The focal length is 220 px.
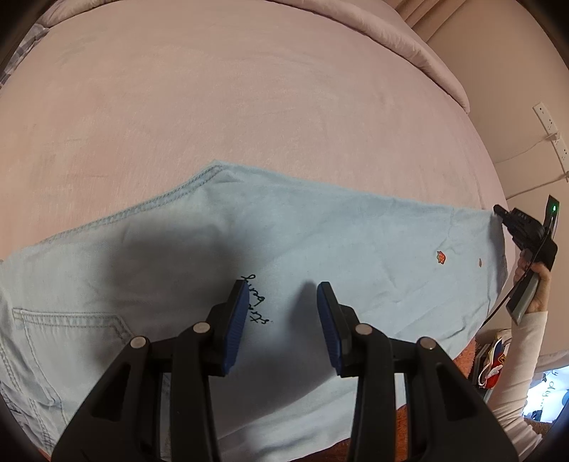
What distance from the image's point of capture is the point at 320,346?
0.120 m

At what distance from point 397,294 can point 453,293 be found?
0.107m

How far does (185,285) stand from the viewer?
0.110 metres

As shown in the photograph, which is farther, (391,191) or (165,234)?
(391,191)

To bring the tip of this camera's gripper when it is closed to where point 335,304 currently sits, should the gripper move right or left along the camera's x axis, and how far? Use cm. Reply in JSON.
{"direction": "right", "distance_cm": 2.5}

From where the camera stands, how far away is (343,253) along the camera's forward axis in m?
0.142

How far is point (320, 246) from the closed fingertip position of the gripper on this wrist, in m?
0.037

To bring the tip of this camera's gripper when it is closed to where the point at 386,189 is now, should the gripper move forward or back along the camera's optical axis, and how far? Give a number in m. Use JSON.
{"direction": "forward", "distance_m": 0.050}

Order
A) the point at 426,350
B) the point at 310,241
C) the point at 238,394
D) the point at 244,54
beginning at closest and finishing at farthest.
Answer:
the point at 426,350
the point at 238,394
the point at 310,241
the point at 244,54

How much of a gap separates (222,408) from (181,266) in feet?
0.290

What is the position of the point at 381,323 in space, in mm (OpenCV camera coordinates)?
(72, 66, 139)

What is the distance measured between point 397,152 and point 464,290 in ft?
0.612

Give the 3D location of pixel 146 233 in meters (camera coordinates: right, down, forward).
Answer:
(-0.080, 0.000, 0.110)

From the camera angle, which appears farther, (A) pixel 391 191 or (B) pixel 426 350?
(A) pixel 391 191

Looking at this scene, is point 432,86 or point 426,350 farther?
point 432,86

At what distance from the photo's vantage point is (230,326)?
0.078 meters

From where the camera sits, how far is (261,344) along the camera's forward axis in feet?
0.364

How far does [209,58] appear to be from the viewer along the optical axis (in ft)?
0.507

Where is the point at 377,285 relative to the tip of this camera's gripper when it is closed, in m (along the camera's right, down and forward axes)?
(0.068, 0.003, 0.014)

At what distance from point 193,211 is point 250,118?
0.278ft

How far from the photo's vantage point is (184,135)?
0.129m

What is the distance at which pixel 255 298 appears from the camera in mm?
118

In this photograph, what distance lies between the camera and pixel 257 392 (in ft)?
0.330

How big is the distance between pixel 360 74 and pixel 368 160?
0.183m

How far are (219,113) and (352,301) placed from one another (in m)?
0.165

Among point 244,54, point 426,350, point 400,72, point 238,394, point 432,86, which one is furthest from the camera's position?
point 432,86

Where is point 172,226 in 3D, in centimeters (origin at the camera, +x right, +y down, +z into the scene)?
(-6.4, -0.4, 11.5)
